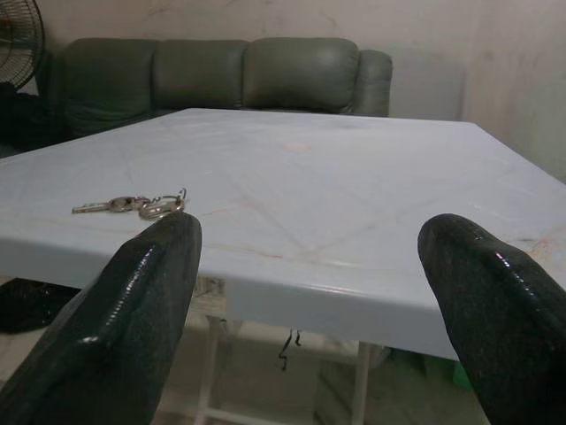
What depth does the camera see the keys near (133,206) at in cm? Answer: About 34.5 cm
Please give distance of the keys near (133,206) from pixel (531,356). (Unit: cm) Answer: About 34.1 cm
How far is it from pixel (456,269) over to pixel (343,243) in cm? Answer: About 21.6 cm
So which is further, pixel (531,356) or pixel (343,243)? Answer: Pixel (343,243)
